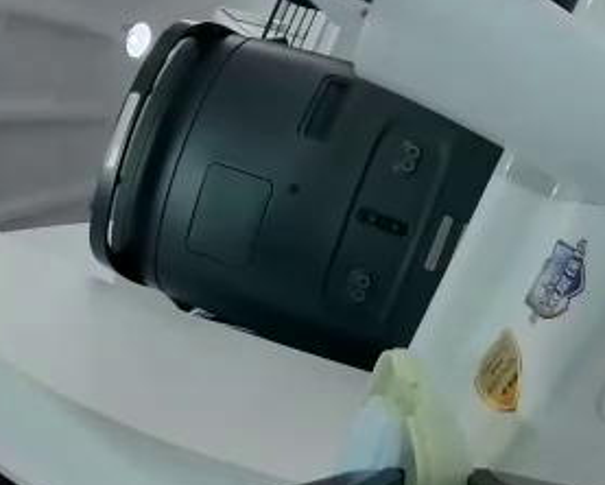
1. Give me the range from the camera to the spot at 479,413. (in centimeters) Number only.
13.1
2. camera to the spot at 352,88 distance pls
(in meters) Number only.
0.559
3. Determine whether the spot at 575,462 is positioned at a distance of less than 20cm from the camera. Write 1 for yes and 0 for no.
1
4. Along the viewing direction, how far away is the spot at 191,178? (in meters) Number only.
0.604
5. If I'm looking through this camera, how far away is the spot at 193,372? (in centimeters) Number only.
43.9
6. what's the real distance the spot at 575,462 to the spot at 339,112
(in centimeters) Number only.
56.5
